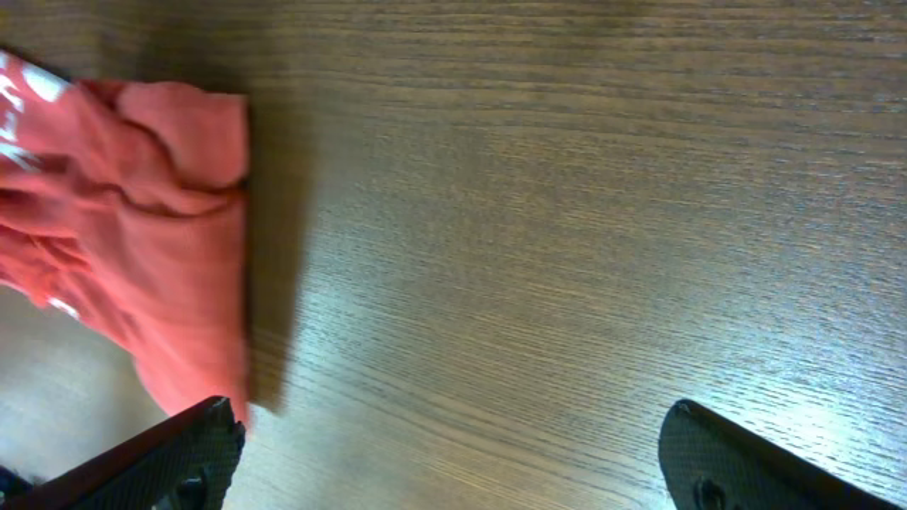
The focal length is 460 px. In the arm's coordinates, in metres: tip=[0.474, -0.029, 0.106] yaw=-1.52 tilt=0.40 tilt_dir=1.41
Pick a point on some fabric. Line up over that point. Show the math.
Fabric: pixel (124, 155)
Where the gripper would land: (554, 253)
Offset right in the image ≈ -0.217 m
Offset up in the image ≈ 0.032 m
Image right, in the arm's axes = (cos(yaw), sin(yaw)) = (cos(-1.52), sin(-1.52)) = (0.051, -0.999)
Image up, in the arm's axes = (-sin(yaw), cos(yaw)) = (0.999, 0.051)
Move = offset right * image right + offset up * image up = -0.217 * (0.051, -0.999) + 0.032 * (0.999, 0.051) = (0.021, 0.218) m
New position = tip + move = (0.474, -0.029) + (0.021, 0.218) = (0.495, 0.189) m
Length of the move = sqrt(0.021^2 + 0.218^2) = 0.219 m
Lined up already (within 0.02 m)? 0.219 >= 0.02, so no
